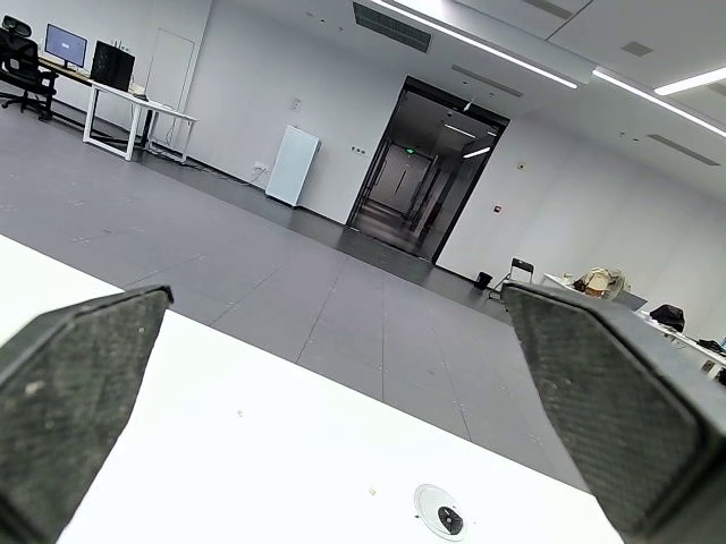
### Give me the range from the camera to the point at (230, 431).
34.0 cm

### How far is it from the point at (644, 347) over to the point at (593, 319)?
0.9 cm

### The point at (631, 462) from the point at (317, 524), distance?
30.0 cm

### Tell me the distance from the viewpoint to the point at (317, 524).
29.3 cm

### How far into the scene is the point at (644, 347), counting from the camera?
6.1 cm

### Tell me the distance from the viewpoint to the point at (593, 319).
6.8 cm

